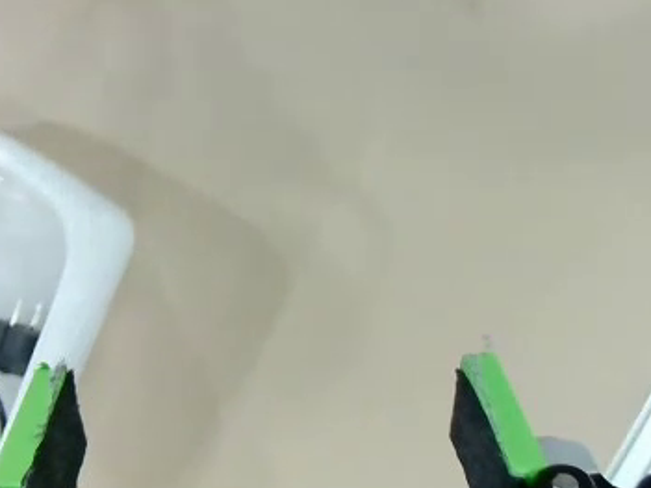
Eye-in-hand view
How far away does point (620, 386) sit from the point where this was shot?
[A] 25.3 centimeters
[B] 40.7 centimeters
B
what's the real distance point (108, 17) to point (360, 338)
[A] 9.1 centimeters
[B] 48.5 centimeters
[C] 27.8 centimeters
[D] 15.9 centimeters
C
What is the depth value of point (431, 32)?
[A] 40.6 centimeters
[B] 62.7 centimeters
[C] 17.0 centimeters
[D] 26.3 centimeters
A
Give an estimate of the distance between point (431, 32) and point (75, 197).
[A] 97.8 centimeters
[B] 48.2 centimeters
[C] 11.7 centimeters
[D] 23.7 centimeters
D
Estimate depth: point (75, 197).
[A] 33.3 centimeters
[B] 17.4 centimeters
A
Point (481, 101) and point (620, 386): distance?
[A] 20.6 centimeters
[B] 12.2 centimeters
A
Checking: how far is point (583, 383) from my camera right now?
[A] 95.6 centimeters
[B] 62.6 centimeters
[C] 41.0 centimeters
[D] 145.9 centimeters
C
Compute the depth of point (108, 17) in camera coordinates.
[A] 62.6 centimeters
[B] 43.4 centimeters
B
